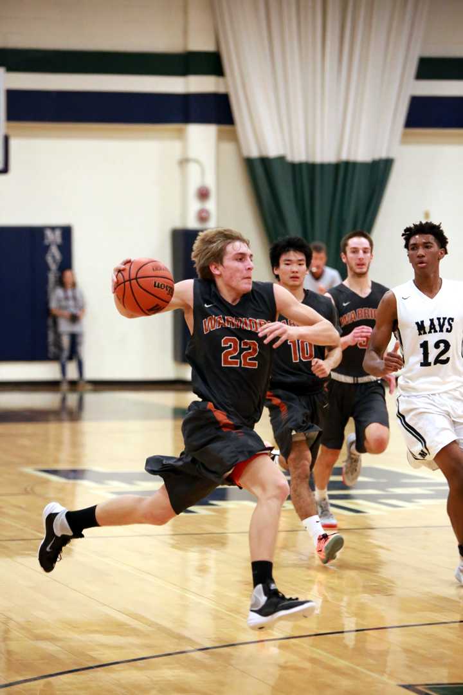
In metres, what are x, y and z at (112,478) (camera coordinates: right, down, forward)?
(-0.91, 1.00, 15.31)

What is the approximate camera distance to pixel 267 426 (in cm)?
2135

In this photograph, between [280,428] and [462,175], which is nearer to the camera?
[280,428]

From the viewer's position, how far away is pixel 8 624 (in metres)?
8.22

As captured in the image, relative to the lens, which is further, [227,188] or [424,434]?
[227,188]

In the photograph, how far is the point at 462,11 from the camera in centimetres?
3104

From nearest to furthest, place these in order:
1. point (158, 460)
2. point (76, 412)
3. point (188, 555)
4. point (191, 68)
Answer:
1. point (158, 460)
2. point (188, 555)
3. point (76, 412)
4. point (191, 68)

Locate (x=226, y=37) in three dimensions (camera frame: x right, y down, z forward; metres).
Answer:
(-0.08, -4.58, 29.53)

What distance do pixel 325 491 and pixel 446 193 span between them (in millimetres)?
19978

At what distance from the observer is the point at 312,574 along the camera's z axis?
9.96m

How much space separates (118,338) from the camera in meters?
30.6

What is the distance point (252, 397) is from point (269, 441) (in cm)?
1054

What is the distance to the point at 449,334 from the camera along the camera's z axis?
31.4 ft

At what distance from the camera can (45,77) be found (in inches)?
1160

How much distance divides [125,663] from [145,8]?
23297 millimetres

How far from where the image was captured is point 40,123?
29445 millimetres

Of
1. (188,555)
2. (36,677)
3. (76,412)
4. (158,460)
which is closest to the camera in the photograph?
(36,677)

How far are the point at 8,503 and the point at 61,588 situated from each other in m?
4.18

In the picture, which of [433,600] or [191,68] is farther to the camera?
[191,68]

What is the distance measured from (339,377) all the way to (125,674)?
19.0ft

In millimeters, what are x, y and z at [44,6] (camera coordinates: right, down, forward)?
(-2748, -4992, 29305)

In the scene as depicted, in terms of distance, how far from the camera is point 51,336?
3001 cm

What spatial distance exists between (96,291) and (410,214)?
524 centimetres
